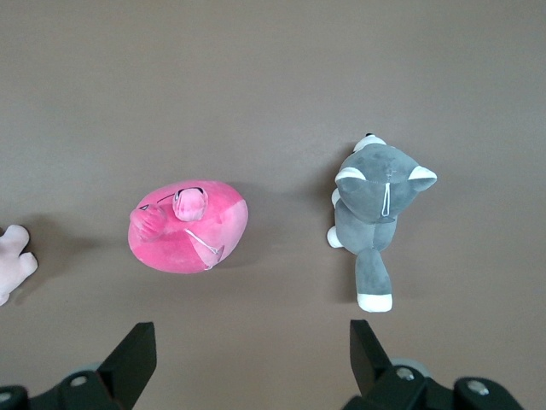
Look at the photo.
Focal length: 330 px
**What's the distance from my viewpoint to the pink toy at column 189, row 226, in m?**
~0.452 metres

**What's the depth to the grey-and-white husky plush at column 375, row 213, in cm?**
~47.3 centimetres

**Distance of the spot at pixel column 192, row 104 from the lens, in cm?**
~59.2 centimetres

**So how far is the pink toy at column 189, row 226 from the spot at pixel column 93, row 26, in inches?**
~16.7 inches

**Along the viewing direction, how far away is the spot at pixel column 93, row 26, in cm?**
~58.1 centimetres

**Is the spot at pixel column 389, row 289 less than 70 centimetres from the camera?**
yes

